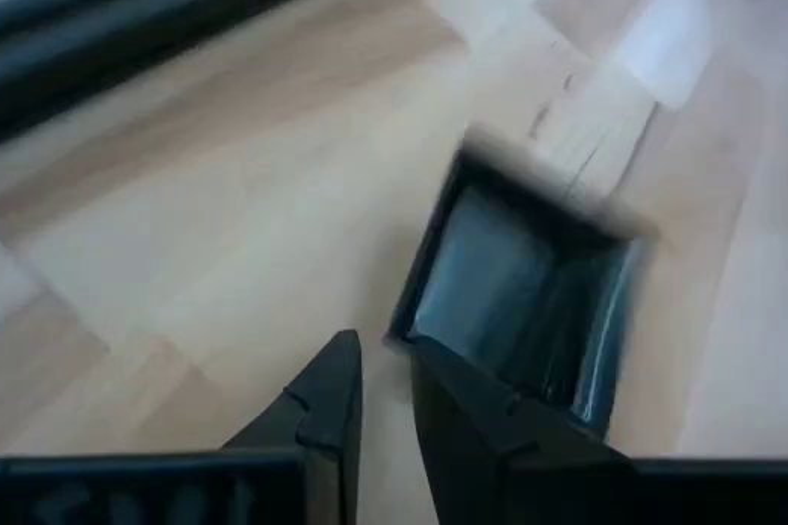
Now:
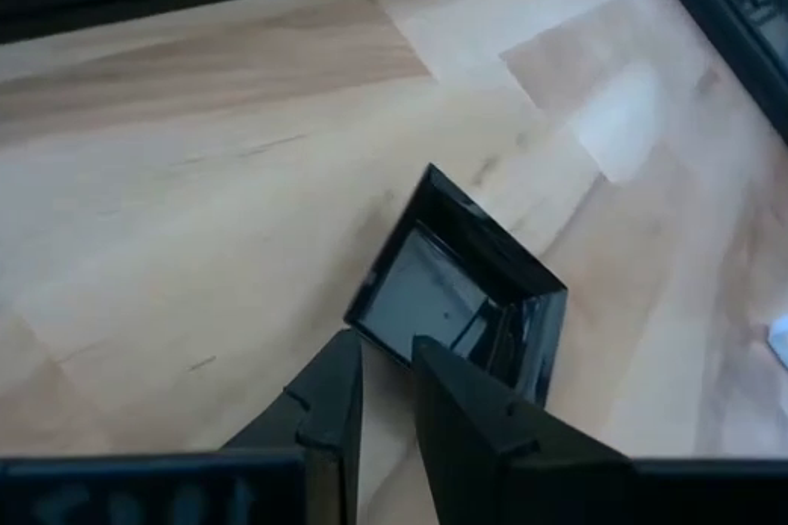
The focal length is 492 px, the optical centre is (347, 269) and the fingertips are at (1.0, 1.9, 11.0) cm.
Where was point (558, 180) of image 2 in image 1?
[614, 116]
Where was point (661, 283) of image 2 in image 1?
[741, 199]
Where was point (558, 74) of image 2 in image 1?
[594, 9]
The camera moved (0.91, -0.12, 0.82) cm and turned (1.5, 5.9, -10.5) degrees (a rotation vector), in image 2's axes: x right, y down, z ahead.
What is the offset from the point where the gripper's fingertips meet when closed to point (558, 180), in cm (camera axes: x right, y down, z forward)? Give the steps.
Same point in image 1: (614, 116)
Lens distortion: small
Without the rotation = (614, 116) rotated by (-1.5, -5.9, 10.5) degrees = (571, 181)
Shift in x = 571 - 558 = 13 px
Pixels from centre = 571 - 347 = 224 px
Depth = (focal length · move right - pixels from centre · move ahead) / shift = (492 · 0.91 - 224 · 0.82) / 13 = (447.72 - 183.68) / 13 = 264.04 / 13 = 20.3 cm
Right of the camera = (x - centre x) · depth / focal length = (558 - 347) · 20.3 / 492 = 8.7 cm
Down from the camera = (y - centre y) · depth / focal length = (180 - 269) · 20.3 / 492 = -3.7 cm
Offset = (right, down, depth) - fingertips = (8.7, -3.7, 20.3) - (1.0, 1.9, 11.0) = (7.7, -5.6, 9.3) cm
Would the fingertips close on that exact spot? no
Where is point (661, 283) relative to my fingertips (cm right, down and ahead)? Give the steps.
Same point in image 1: (741, 199)
Lens distortion: small
Without the rotation = (741, 199) rotated by (-1.5, -5.9, 10.5) degrees = (668, 280)
Shift in x = 668 - 661 = 7 px, too small to triangulate
Depth by eye ≈ 22.2 cm
Right of the camera = (x - centre x) · depth / focal length = (661 - 347) · 22.2 / 492 = 14.2 cm
Down from the camera = (y - centre y) · depth / focal length = (283 - 269) · 22.2 / 492 = 0.6 cm
Offset = (right, down, depth) - fingertips = (14.2, 0.6, 22.2) - (1.0, 1.9, 11.0) = (13.2, -1.3, 11.2) cm
Would the fingertips close on that exact spot? no
